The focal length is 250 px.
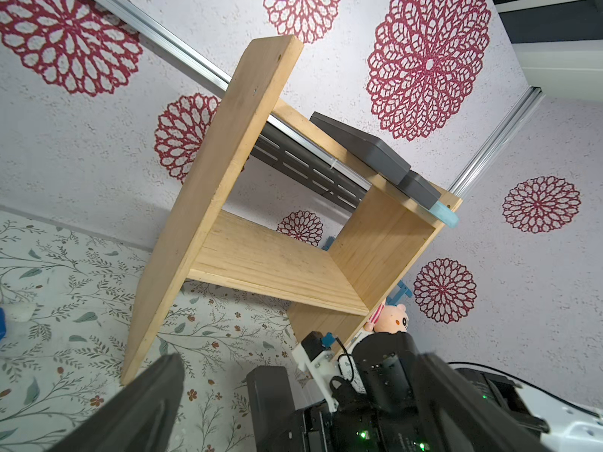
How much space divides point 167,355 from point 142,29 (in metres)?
0.566

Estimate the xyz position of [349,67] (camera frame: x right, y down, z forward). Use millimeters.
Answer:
(115, -354, 598)

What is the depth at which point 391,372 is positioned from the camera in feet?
0.878

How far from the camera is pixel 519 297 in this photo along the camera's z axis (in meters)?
0.718

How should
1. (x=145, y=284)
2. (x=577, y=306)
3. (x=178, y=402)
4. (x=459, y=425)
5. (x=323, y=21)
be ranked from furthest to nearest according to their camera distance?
(x=577, y=306) > (x=323, y=21) > (x=145, y=284) > (x=178, y=402) > (x=459, y=425)

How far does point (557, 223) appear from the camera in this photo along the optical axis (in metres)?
0.700

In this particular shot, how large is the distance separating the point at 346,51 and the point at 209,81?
0.314m

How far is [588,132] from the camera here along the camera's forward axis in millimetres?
704

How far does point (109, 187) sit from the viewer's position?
573 mm

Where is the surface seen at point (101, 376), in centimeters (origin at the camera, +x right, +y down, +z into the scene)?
(-28.3, 20.0, 36.3)

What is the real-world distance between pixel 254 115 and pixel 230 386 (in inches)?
17.25

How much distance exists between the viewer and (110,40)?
1.518ft

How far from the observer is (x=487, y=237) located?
2.694ft

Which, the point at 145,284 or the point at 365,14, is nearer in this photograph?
the point at 145,284

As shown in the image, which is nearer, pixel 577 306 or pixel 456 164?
pixel 577 306

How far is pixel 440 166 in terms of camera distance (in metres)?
0.846

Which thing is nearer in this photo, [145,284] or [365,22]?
[145,284]

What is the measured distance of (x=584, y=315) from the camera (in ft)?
2.012

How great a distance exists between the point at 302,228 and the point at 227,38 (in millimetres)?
492

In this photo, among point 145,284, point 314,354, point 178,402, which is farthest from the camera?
point 145,284

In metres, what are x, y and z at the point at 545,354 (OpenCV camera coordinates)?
(0.630, 0.311, 0.644)

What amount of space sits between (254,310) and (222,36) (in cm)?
57.8

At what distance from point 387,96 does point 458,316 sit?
68.3cm
